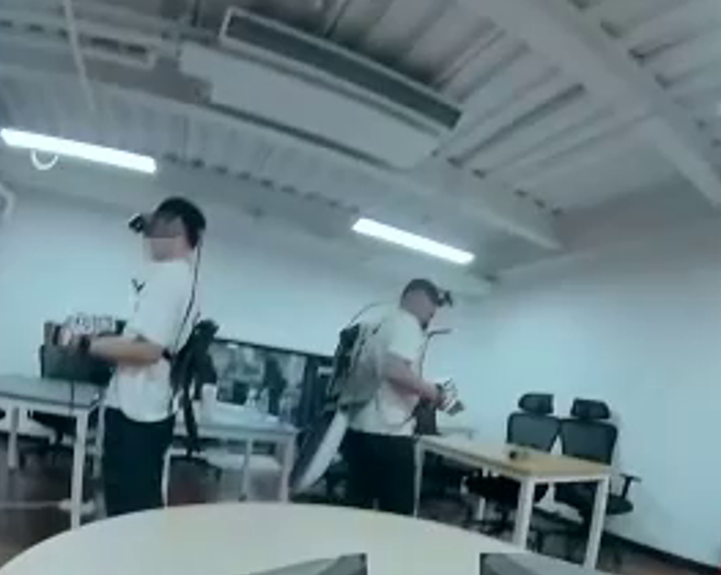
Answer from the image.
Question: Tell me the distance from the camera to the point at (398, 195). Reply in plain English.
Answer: 14.0 feet, roughly.

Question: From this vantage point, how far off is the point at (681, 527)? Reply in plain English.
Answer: That's 7.3 feet.

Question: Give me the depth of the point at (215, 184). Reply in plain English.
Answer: About 13.7 feet.

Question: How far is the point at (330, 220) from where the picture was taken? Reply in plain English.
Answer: Approximately 15.0 feet.

